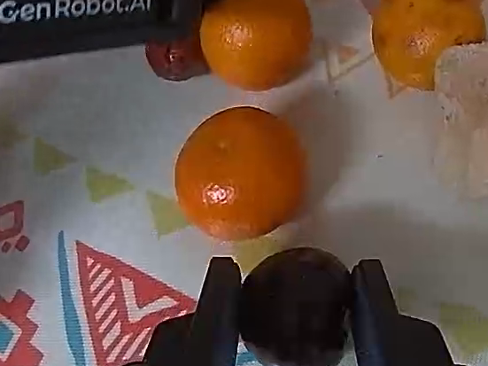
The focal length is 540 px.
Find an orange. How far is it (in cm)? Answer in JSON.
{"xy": [241, 171], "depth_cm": 13.0}
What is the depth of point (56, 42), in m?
0.10
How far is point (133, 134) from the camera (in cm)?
18.3
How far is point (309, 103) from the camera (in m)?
0.17
